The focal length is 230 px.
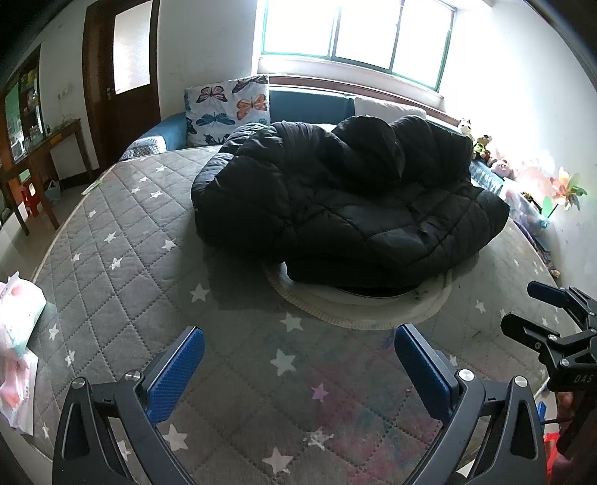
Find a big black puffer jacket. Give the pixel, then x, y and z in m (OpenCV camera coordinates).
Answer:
(347,198), at (0.056, -0.067, 0.255)

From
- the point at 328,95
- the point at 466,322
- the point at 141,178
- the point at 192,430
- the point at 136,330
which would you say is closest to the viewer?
the point at 192,430

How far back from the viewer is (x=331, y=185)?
0.852 feet

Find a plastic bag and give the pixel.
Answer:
[19,336]

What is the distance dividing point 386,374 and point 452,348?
0.342ft

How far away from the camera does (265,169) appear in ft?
0.685

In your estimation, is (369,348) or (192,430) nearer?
(192,430)

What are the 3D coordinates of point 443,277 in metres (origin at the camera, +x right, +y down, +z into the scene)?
(0.210, 0.031, 0.287)

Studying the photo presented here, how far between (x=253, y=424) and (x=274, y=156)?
24.6 centimetres

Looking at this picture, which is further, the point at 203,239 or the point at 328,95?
the point at 328,95

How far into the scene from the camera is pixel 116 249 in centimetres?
26.2

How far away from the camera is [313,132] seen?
0.782ft

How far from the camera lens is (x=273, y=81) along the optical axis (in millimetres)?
1370

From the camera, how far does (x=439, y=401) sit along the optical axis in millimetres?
61

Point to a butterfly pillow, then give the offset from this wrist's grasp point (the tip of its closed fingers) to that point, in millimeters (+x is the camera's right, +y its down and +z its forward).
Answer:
(228, 108), offset (-460, -992, 1084)

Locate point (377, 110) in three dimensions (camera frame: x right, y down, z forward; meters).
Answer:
(0.553, -1.027, 1.313)

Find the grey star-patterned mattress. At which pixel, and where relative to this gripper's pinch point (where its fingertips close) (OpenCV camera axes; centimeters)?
[157, 261], offset (-18.4, -2.8, 12.7)

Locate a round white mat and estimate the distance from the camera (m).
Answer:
(358,310), 0.239 m

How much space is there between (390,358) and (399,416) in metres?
0.062

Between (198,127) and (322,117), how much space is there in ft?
2.770

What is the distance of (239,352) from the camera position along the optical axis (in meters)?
0.197

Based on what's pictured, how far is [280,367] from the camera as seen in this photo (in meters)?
0.191

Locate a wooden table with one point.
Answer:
(41, 157)
